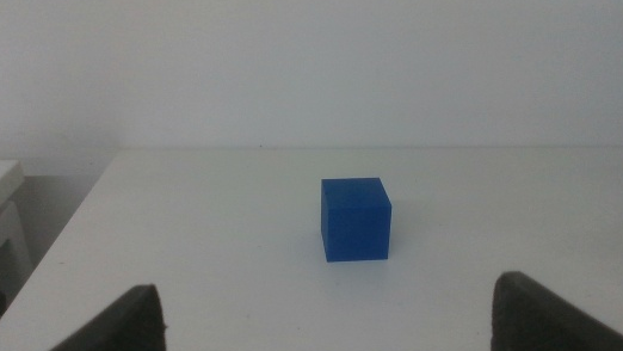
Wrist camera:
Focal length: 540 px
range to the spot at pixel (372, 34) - 592 mm
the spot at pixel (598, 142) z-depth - 645 mm
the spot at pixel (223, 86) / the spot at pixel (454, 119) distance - 271 mm
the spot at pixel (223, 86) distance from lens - 620 mm
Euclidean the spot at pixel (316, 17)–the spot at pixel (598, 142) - 367 mm
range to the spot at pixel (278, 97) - 625 mm
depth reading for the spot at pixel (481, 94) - 622 mm
